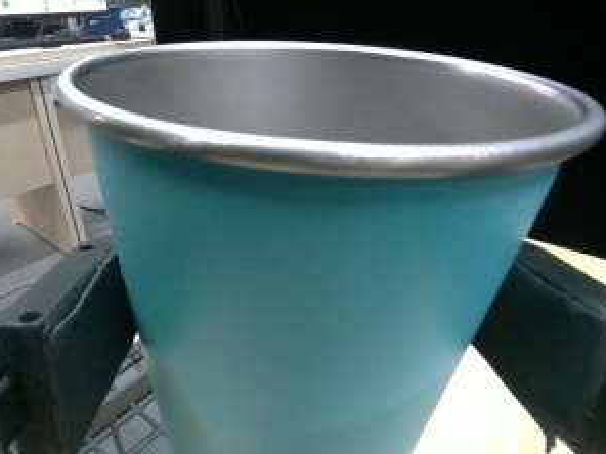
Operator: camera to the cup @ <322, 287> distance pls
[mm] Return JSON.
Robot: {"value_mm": 54}
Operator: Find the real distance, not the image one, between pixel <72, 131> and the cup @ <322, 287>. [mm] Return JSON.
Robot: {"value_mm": 1633}
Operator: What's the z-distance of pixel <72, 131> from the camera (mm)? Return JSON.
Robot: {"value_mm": 1446}
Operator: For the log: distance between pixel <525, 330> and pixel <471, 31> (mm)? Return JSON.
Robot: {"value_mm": 883}
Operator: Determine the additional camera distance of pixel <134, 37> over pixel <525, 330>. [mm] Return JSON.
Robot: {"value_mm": 1564}
